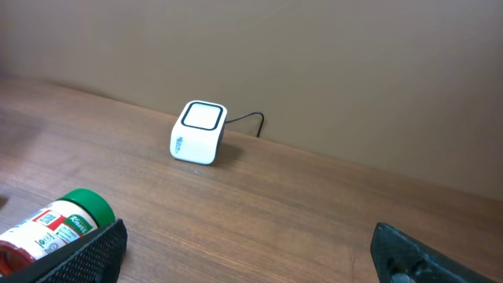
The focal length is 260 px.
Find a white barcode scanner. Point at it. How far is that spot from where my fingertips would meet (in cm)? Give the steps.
Where the fingertips would meet: pixel (248, 234), depth ≈ 9.5 cm
White barcode scanner: pixel (198, 129), depth ≈ 48.7 cm
Ahead = object depth − fingertip depth = 48.7 − 9.5 = 39.2 cm
Right of the fingertips ≈ -9.6 cm
Down from the fingertips ≈ -5.7 cm
Distance = √(ahead² + right² + down²) = √(39.2² + (-9.6)² + (-5.7)²) = 40.8 cm
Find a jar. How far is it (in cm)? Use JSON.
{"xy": [74, 215], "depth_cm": 25.2}
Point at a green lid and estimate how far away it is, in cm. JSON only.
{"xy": [82, 196], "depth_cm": 27.3}
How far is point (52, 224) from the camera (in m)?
0.23
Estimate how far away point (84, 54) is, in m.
0.71
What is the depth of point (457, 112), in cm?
51.6
